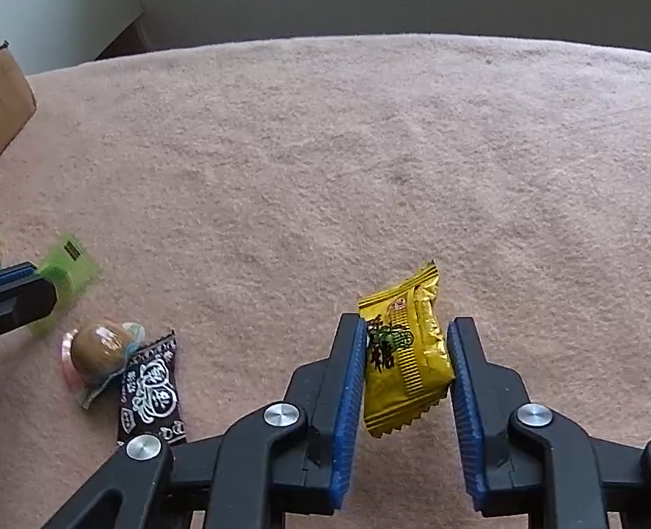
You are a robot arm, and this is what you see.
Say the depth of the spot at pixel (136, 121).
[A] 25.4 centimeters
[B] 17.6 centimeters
[A]
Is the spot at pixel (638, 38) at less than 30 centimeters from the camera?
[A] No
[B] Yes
[A]
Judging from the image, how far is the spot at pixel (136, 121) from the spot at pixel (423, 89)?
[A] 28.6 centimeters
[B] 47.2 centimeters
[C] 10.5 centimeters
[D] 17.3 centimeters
[D]
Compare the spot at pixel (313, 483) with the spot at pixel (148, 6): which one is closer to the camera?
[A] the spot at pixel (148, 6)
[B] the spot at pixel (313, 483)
[B]
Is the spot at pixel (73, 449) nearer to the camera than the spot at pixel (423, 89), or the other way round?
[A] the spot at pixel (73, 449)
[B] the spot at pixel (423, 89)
[A]
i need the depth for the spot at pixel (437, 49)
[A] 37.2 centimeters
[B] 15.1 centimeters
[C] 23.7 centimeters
[C]
